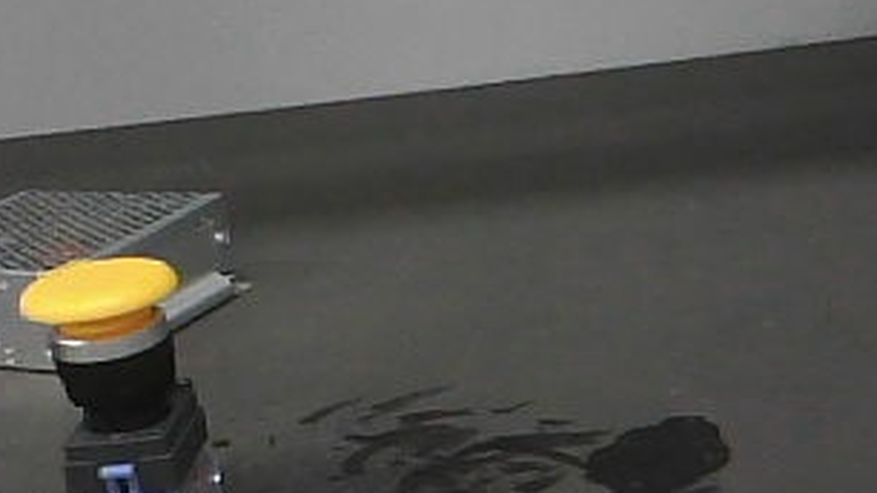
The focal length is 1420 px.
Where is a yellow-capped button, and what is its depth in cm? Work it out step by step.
Location: (104, 296)
Edge pixels: (21, 299), (161, 299)
Span in pixels = 161 - 21 = 140 px
True span: about 3.4 cm
Distance = focal length * true span / span in pixels = 1420 * 3.4 / 140 = 34.5 cm
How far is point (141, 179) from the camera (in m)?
0.790
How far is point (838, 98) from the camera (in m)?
0.755
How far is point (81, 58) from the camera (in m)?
0.937
